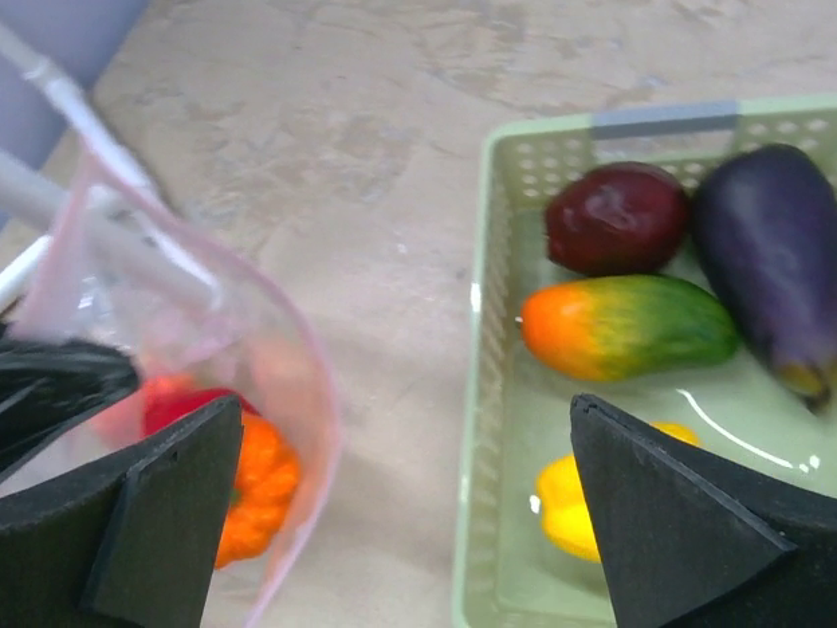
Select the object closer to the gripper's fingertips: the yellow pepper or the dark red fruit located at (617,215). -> the yellow pepper
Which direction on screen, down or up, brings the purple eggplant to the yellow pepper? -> down
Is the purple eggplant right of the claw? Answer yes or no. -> yes
